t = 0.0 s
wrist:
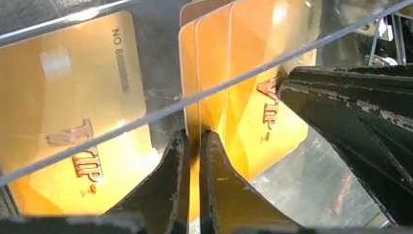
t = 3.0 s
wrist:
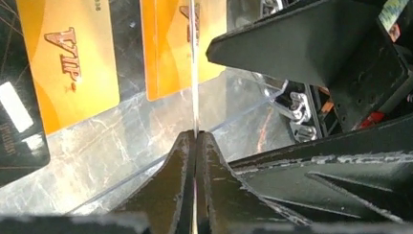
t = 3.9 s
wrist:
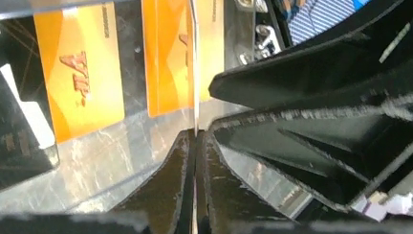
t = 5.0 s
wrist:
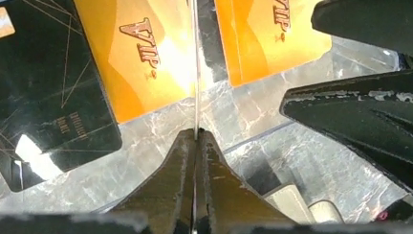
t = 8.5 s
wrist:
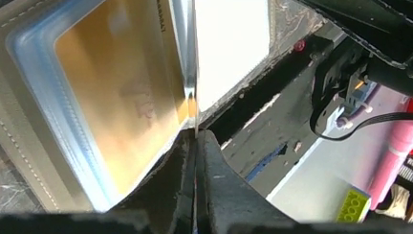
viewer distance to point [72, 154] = 16.1 cm.
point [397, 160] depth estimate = 75.5 cm.
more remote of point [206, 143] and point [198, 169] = Point [206, 143].
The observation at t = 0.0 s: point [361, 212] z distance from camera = 35.2 cm.
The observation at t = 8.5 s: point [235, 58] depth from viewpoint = 22.8 cm.
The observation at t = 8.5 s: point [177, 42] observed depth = 18.0 cm.
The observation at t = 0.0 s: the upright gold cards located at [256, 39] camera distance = 13.9 cm.
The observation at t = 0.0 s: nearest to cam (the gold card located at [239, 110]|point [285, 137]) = The gold card located at [239, 110].
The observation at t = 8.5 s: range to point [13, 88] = 13.2 cm.
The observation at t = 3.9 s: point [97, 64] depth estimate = 24.2 cm.
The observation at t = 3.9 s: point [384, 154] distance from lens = 19.3 cm.
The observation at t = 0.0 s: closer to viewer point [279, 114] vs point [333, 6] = Point [333, 6].
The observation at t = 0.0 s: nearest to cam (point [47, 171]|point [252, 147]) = Point [47, 171].
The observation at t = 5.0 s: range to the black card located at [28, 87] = 17.3 cm.
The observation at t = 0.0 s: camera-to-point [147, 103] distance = 14.8 cm.
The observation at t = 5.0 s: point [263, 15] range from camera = 21.3 cm.
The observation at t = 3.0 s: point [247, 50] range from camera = 21.8 cm.
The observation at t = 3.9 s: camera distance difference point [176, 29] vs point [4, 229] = 22.0 cm.
